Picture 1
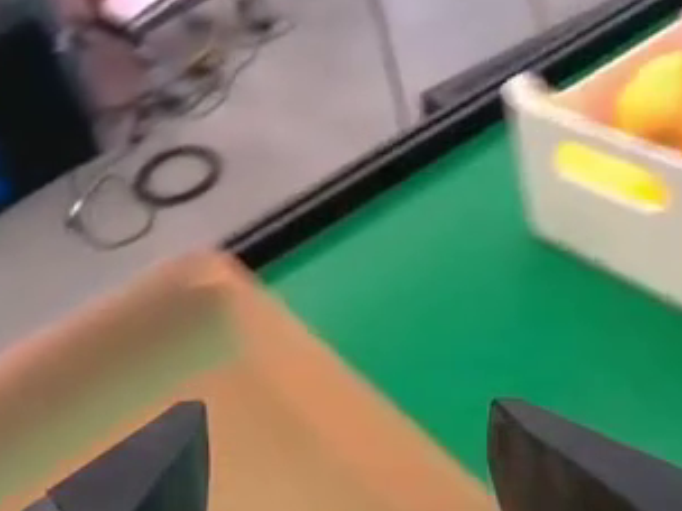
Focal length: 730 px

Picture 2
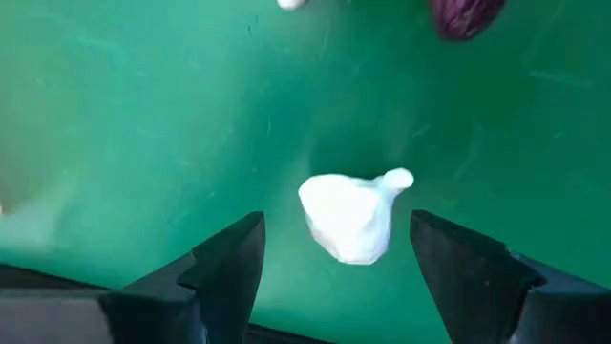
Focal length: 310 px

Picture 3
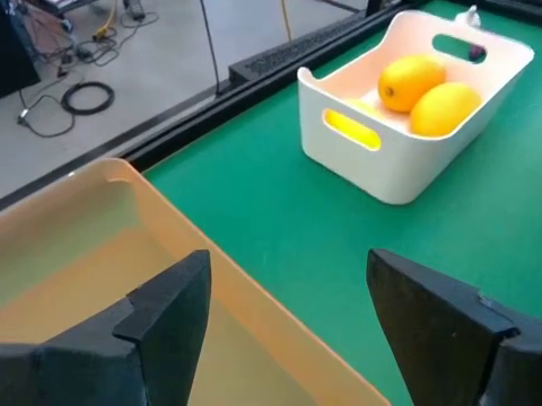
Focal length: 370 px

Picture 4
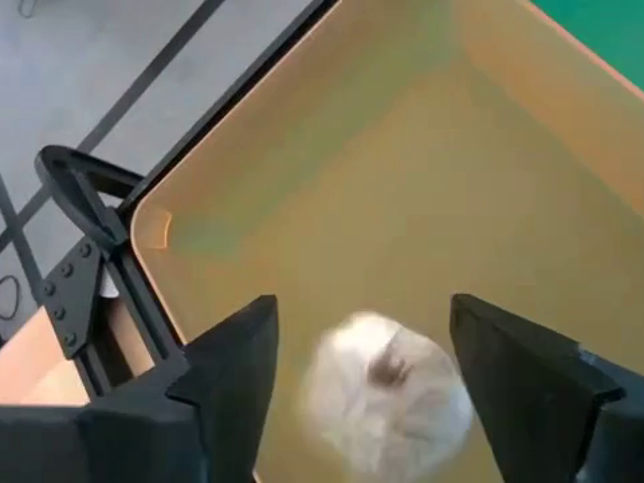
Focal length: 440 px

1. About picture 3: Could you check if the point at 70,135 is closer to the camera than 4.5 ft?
Nope
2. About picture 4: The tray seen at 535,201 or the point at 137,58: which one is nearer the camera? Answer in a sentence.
The tray seen at 535,201 is closest.
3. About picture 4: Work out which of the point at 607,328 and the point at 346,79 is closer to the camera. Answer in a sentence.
That would be the point at 607,328.
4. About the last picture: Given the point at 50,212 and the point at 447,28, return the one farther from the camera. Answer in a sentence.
I think the point at 50,212.
